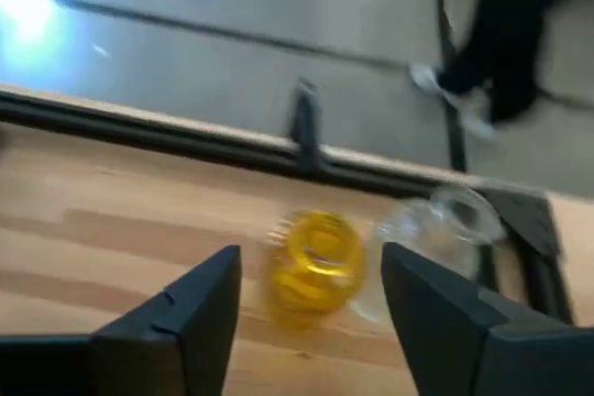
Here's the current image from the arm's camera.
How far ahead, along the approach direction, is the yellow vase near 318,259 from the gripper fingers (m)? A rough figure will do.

0.08 m

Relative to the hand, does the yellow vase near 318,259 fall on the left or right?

right

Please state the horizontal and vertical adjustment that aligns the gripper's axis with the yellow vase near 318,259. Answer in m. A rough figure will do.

right by 0.01 m, down by 0.04 m

